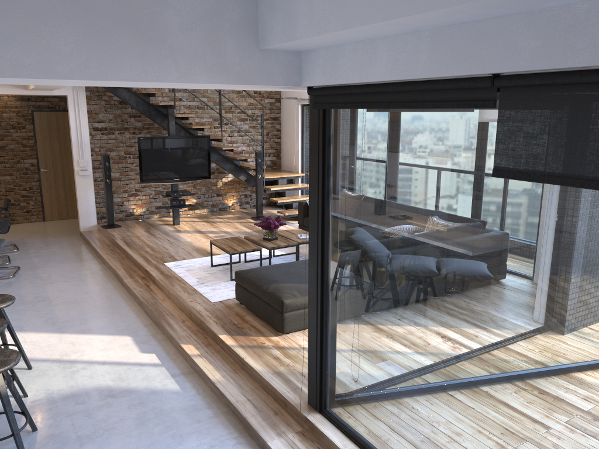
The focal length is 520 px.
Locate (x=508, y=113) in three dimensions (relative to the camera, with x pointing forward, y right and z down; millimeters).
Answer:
(1848, 745, -425)

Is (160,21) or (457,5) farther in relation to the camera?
(160,21)

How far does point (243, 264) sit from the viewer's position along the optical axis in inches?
261

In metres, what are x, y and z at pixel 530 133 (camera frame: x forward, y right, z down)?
(1.78, 0.80, -0.34)

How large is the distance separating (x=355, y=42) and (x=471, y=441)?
189 centimetres

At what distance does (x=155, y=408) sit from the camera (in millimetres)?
3787

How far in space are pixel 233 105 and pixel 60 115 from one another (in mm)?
3609

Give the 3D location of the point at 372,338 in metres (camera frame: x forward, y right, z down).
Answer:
(2.85, 0.40, 0.59)

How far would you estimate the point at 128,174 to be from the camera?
910 centimetres

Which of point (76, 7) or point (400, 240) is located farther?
point (400, 240)

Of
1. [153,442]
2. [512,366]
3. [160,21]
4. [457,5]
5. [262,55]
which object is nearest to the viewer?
[457,5]

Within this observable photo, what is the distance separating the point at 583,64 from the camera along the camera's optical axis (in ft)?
5.04

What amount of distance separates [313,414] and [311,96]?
2006mm

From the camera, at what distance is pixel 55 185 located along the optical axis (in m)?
10.1

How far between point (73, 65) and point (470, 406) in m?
2.30

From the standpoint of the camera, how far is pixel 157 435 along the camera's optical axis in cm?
348

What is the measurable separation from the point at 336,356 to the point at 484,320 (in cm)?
122

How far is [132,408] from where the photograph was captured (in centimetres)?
379

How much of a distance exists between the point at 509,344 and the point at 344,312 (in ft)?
3.72

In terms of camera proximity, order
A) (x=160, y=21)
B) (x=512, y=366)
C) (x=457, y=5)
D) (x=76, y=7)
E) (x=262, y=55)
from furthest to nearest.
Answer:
(x=262, y=55) → (x=160, y=21) → (x=76, y=7) → (x=512, y=366) → (x=457, y=5)

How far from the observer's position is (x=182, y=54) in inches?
98.3

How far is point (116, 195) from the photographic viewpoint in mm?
9062

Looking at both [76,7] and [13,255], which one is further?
[13,255]
